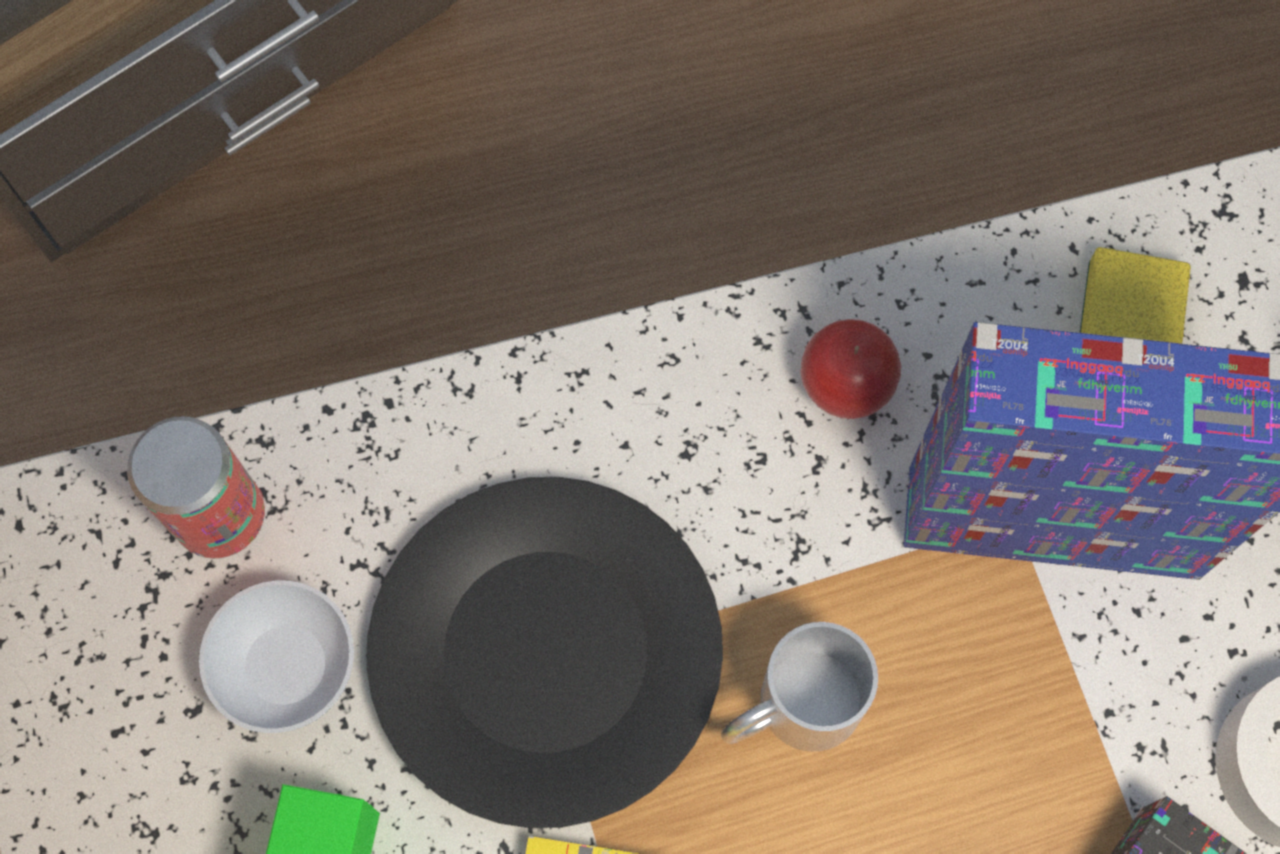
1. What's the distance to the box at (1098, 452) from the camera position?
1.05 m
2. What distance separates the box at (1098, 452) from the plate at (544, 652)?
0.41 m
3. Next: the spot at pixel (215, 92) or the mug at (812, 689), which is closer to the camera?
the mug at (812, 689)
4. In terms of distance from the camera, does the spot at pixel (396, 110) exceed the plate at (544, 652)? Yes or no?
yes
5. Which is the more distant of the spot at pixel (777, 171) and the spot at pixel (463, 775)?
the spot at pixel (777, 171)
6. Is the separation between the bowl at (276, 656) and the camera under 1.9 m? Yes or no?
yes
